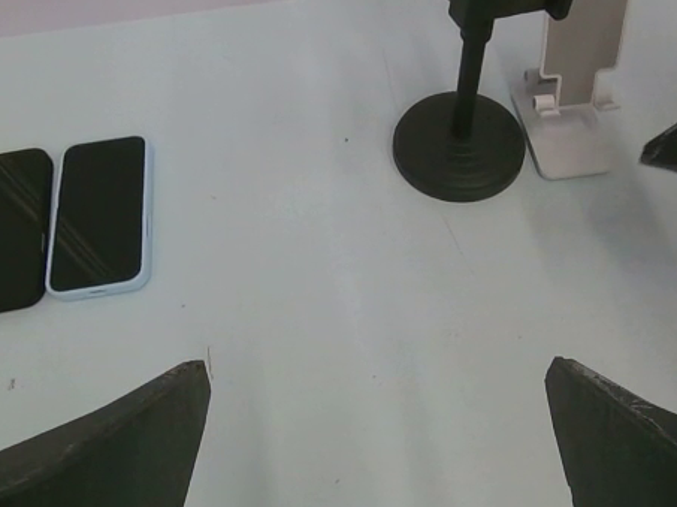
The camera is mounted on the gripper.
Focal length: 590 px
Q1. Which side, right or left, should the arm veer to avoid clipping the round-footed pole stand at <467, 169>?
A1. left

Q2. If someone looks at this photo as it is, which side, right or left, should they search for the phone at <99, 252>?
A2. left

Q3. To look directly at the phone, should a person facing the camera head-on turn left or right?
A3. right

